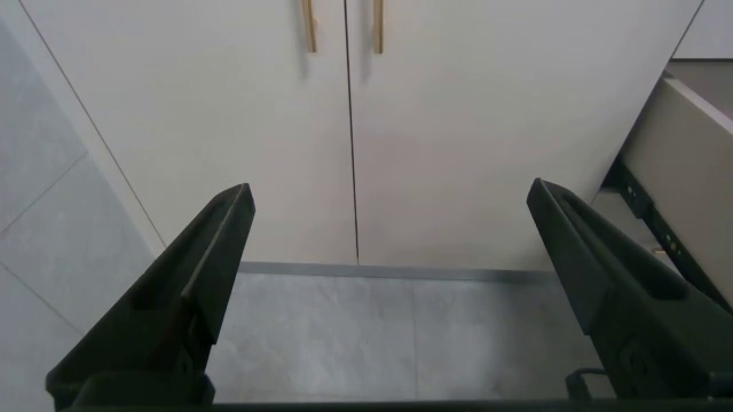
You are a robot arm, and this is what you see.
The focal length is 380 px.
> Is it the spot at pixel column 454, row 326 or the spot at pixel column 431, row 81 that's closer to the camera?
the spot at pixel column 431, row 81
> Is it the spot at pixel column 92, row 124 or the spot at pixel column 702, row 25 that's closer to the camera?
the spot at pixel column 702, row 25
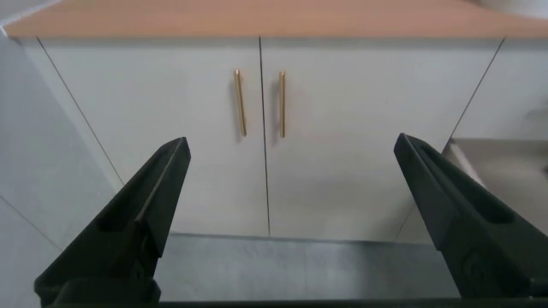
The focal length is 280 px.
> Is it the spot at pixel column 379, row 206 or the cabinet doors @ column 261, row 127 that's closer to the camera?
the cabinet doors @ column 261, row 127
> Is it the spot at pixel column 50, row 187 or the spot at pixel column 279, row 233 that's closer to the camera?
the spot at pixel column 50, row 187
